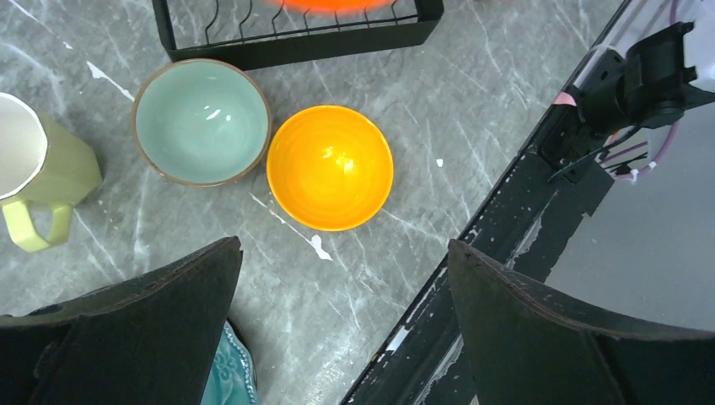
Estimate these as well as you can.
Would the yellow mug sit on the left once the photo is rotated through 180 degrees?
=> no
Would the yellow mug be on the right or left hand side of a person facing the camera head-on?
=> right
